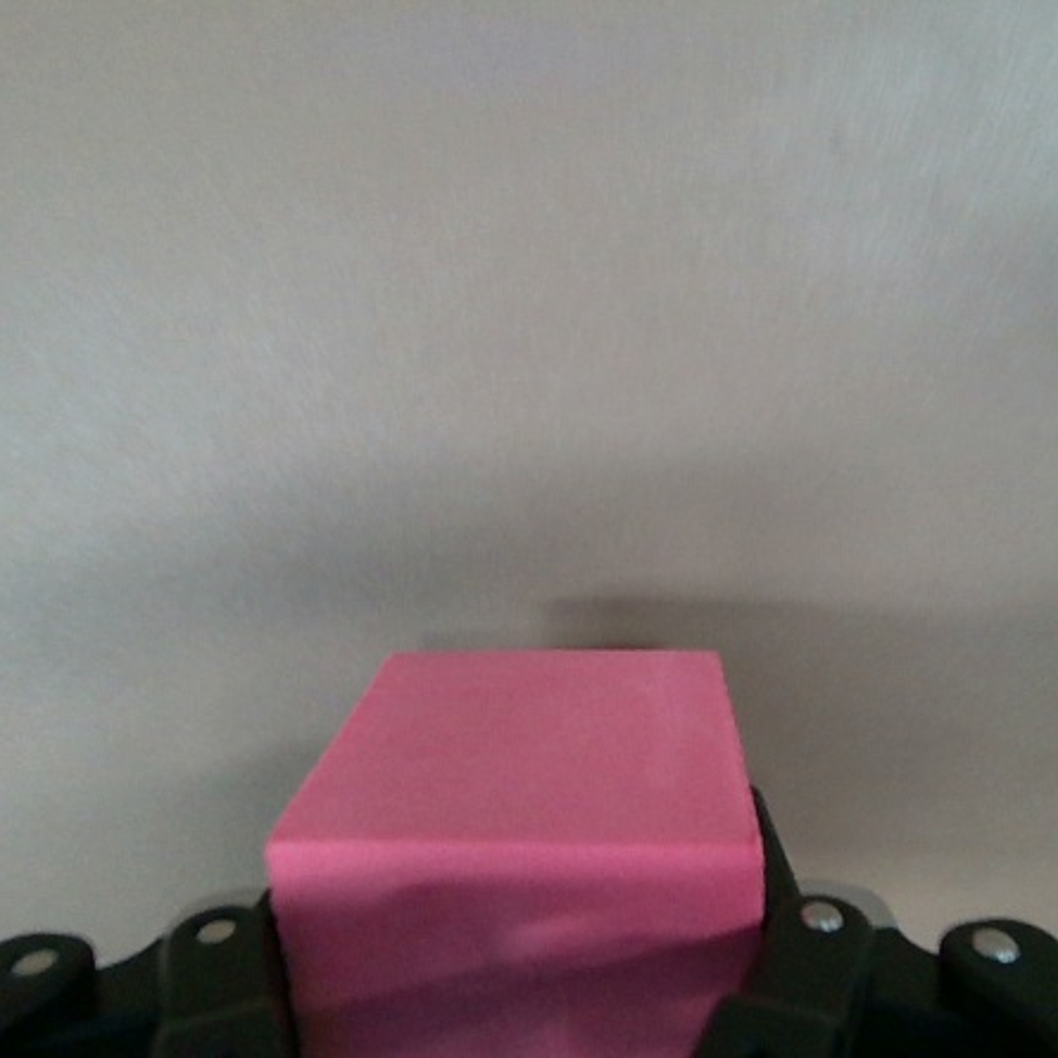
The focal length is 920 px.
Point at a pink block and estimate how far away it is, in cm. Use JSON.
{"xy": [517, 857], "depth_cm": 10.6}
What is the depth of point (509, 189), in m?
0.185
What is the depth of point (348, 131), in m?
0.187
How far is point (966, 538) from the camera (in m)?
0.184
